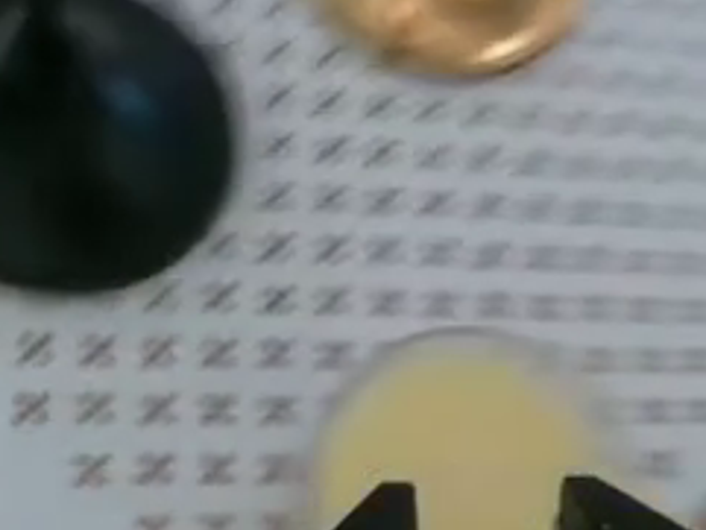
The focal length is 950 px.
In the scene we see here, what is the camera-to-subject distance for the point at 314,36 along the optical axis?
21.2 centimetres

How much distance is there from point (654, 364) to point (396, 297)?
0.057 meters

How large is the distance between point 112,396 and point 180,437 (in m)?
0.015

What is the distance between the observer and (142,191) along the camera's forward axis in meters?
0.178

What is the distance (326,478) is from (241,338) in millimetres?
51

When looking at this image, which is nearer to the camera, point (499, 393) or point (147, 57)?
point (499, 393)

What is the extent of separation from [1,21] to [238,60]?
4.9 centimetres

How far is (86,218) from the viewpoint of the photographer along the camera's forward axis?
175 mm

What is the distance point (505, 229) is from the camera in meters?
0.204

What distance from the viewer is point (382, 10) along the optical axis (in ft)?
0.686

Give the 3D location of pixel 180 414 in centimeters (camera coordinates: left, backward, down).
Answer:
(3.2, -17.8, 2.8)

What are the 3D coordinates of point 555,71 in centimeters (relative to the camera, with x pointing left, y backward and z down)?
(-4.7, -22.1, -4.4)

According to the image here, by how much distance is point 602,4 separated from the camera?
23.0 centimetres

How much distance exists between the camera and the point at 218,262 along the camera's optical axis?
190mm

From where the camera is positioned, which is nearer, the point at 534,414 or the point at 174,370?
the point at 534,414

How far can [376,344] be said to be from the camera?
0.190m

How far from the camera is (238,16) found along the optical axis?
0.211 meters

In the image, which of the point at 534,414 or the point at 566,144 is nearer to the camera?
the point at 534,414

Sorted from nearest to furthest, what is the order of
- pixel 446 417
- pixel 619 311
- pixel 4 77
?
pixel 446 417, pixel 4 77, pixel 619 311

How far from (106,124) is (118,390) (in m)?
0.049

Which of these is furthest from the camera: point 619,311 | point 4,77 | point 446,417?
point 619,311

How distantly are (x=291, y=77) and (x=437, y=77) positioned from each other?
0.033 metres

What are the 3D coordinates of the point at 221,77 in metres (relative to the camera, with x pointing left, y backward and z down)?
(0.026, -0.197, -0.037)
